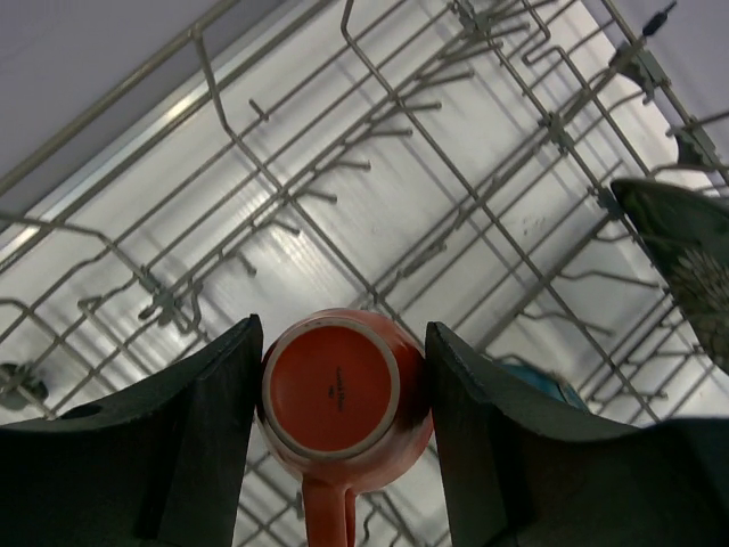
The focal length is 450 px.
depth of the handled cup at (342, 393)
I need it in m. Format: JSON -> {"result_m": 0.118}
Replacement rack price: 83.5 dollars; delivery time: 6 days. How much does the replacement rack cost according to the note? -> The replacement rack costs 83.5 dollars.
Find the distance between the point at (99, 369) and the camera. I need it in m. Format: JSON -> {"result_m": 0.324}
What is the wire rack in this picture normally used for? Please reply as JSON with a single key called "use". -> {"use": "holding dishes while they are washed or dried"}
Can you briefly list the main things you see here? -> Gripper fingers, red mug, wire rack, dark green dish
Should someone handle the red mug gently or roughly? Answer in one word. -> Gently
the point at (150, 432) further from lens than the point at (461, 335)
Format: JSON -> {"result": false}
